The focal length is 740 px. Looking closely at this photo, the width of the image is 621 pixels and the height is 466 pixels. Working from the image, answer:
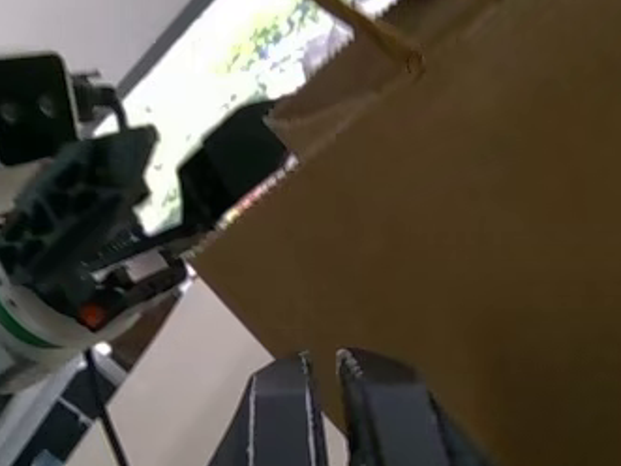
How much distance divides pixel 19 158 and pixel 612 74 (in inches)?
8.75

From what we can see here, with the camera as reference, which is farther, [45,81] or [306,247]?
[45,81]

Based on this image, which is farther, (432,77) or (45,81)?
(45,81)

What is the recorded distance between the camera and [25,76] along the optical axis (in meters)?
0.273

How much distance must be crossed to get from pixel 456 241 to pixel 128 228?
6.27 inches

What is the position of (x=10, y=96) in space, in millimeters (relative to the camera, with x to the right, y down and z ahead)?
(-109, -49, 268)

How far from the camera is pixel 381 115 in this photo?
0.122 m

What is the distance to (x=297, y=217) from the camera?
0.451ft

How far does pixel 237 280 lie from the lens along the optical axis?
0.150 meters

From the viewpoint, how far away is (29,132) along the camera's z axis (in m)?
0.274

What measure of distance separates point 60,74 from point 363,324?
198 mm

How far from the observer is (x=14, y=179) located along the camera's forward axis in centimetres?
27.3

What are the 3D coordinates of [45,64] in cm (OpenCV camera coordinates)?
(-9.9, -6.3, 28.0)

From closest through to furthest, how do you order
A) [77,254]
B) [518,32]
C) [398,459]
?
[398,459] < [518,32] < [77,254]

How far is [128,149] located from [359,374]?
0.183m

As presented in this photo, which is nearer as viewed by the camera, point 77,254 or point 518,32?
point 518,32

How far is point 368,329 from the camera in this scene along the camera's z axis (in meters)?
0.134

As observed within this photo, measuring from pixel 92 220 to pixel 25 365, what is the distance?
88mm

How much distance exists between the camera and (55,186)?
0.259 metres

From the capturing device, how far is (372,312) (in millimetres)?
134

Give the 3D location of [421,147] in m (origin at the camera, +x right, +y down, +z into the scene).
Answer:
(0.017, -0.013, 0.122)

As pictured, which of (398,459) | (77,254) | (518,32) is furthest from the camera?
(77,254)

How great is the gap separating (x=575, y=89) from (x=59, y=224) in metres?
0.194
